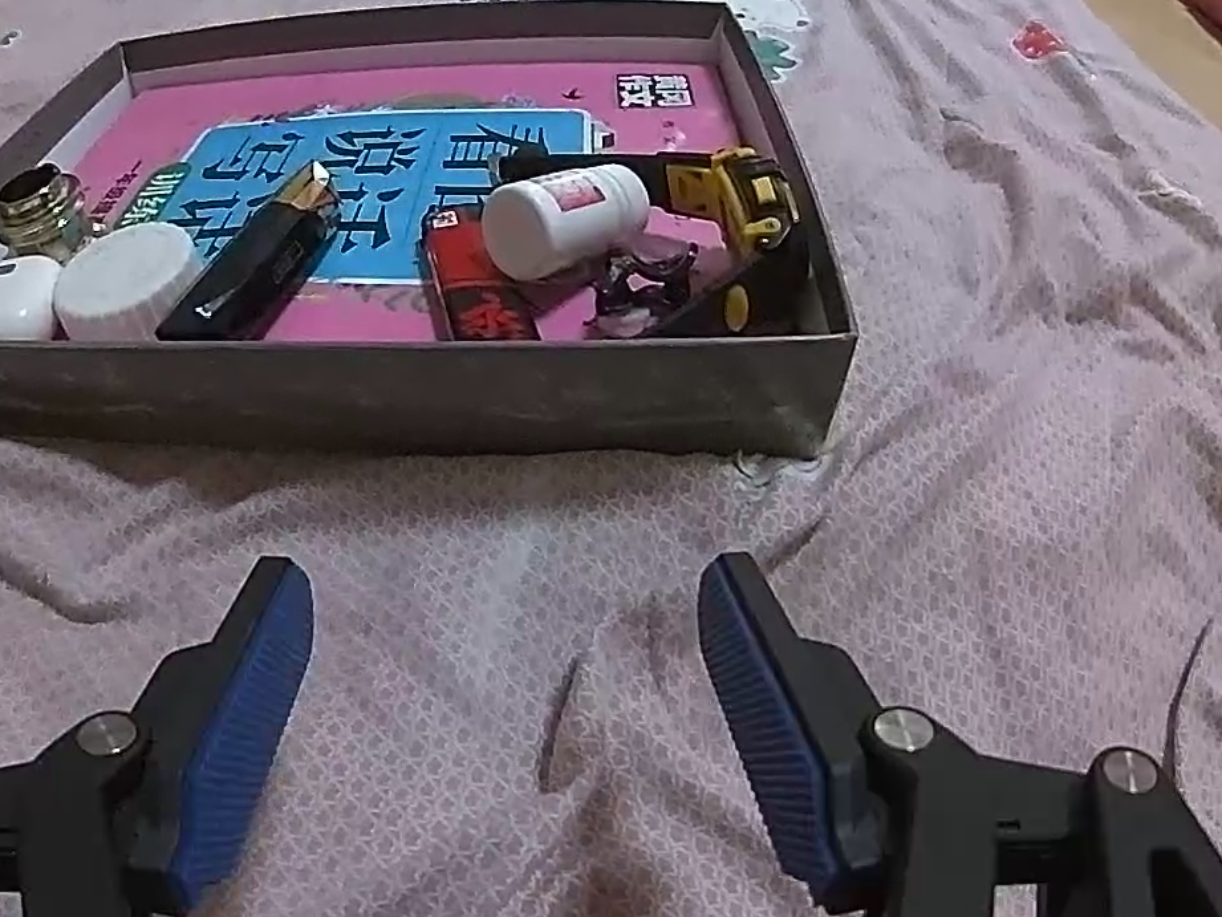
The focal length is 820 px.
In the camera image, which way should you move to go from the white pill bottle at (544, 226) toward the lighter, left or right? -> left
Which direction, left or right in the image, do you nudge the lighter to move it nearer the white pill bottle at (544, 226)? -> right
